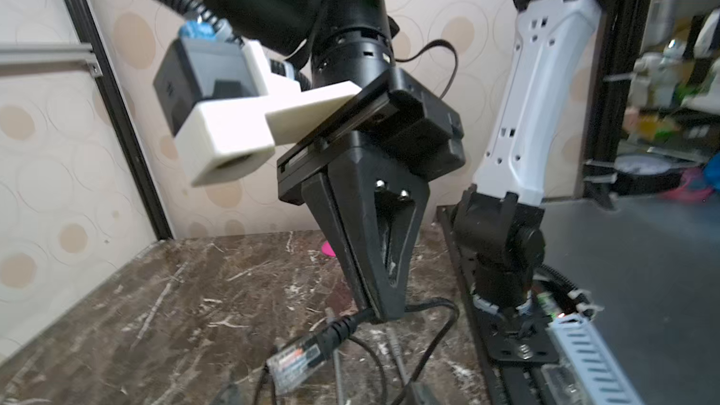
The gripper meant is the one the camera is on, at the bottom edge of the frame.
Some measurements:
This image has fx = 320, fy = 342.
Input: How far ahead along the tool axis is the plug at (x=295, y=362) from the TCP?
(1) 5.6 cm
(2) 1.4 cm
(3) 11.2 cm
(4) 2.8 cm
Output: 4
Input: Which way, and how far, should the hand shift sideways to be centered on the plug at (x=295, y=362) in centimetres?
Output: 1.0 cm to the left
